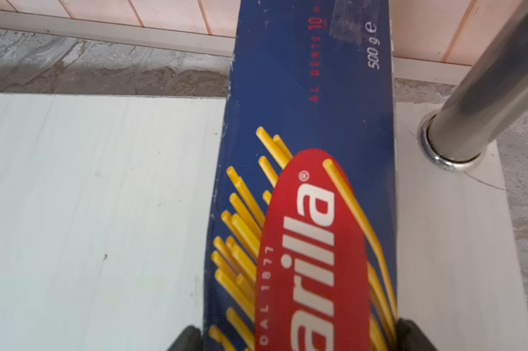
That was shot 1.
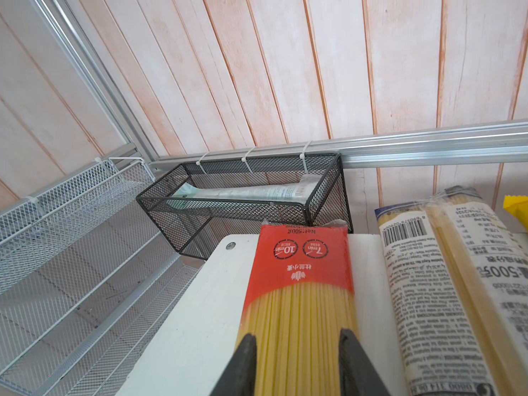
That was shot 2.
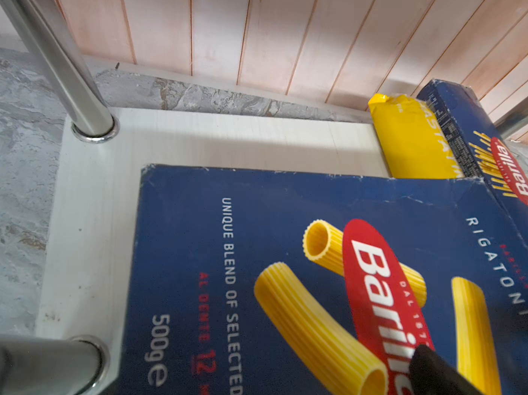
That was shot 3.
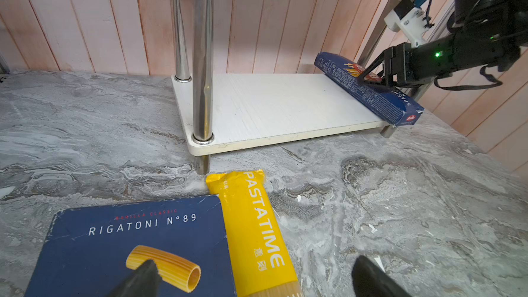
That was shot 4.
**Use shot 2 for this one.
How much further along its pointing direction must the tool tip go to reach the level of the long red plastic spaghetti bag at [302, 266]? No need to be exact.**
around 81 mm

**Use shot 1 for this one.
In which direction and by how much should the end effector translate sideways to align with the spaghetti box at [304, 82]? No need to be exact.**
right: 6 mm

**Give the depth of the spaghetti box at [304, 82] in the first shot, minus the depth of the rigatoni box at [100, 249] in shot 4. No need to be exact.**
-38 mm

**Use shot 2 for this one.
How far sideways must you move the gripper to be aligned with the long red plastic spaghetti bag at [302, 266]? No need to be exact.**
right: 8 mm

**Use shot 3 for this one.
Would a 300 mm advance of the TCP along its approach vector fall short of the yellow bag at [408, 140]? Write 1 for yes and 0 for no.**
0

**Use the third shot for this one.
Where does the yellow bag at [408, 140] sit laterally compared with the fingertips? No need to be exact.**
right: 132 mm

